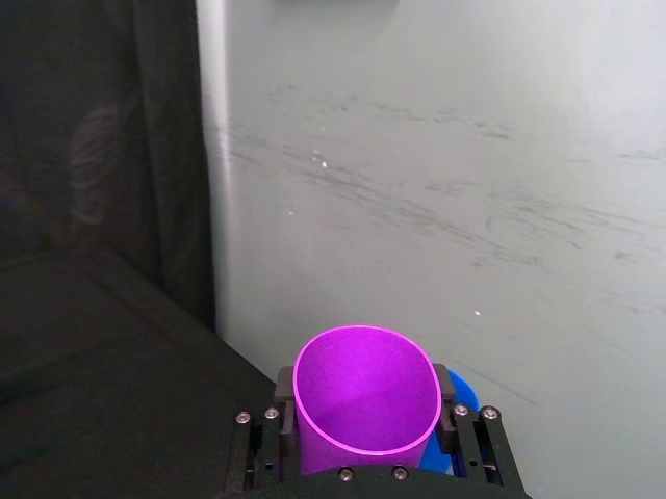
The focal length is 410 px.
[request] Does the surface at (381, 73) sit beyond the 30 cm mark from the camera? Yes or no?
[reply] Yes
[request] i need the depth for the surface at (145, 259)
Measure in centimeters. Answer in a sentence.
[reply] The estimated depth of the surface at (145, 259) from the camera is 83.1 cm.
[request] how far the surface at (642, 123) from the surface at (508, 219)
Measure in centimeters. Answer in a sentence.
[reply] The segment joining the surface at (642, 123) and the surface at (508, 219) has a length of 16.3 cm.
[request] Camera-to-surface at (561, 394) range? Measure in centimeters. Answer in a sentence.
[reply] The surface at (561, 394) sits 50.5 cm from the camera.
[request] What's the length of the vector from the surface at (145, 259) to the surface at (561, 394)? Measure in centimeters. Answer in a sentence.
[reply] The distance from the surface at (145, 259) to the surface at (561, 394) is 75.8 cm.
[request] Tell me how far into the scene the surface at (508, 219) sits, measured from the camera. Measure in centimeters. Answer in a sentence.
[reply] The distance from the camera to the surface at (508, 219) is 50.1 cm.
